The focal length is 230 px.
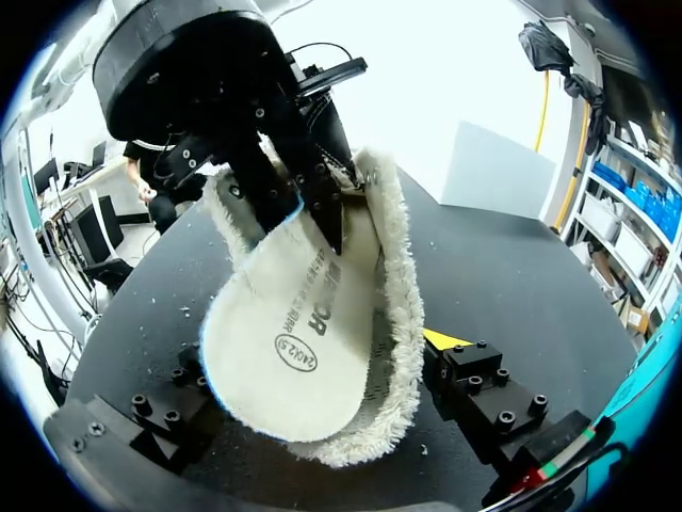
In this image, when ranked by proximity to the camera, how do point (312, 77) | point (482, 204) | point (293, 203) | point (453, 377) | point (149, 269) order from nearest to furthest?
point (453, 377) < point (312, 77) < point (293, 203) < point (149, 269) < point (482, 204)

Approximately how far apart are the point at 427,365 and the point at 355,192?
0.353ft

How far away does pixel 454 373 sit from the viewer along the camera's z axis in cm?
6.4

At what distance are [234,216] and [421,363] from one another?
118 millimetres

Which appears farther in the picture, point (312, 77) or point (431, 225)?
point (431, 225)

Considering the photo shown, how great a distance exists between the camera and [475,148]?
10.74 inches

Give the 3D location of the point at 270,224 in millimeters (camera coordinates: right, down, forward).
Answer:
(-42, -16, 126)

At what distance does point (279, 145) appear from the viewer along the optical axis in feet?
0.335

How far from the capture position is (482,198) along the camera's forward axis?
0.328 m

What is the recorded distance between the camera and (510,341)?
0.131m

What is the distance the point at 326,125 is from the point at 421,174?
32.9 cm

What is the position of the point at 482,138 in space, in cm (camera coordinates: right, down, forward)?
(21.3, -17.4, 26.0)

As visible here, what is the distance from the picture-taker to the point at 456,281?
188mm

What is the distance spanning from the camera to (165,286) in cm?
15.1

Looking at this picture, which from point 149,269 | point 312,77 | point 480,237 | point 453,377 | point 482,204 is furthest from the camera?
point 482,204

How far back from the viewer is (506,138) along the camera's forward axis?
0.255 metres

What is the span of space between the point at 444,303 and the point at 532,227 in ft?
1.101

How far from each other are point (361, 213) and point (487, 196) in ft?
1.028

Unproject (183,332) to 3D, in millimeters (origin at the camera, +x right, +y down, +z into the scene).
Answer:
(-110, 55, 121)

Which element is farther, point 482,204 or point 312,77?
point 482,204

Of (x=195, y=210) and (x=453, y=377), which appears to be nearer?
(x=453, y=377)

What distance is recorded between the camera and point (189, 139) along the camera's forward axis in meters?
0.083

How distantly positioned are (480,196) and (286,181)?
342 millimetres
